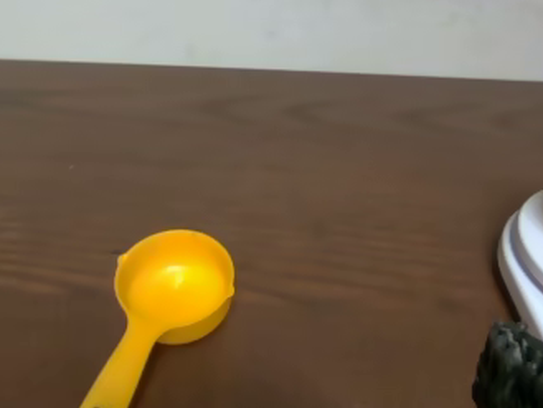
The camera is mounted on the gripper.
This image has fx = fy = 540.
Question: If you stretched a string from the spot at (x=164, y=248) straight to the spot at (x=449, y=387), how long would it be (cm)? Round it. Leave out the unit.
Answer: 17

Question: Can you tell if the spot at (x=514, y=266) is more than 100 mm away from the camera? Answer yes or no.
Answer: Yes

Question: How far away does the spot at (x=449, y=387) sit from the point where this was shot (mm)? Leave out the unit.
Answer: 287

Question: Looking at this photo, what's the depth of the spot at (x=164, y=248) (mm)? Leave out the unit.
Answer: 308

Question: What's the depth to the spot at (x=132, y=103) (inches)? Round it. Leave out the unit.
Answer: 20

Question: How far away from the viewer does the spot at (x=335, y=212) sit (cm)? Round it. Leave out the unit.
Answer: 40

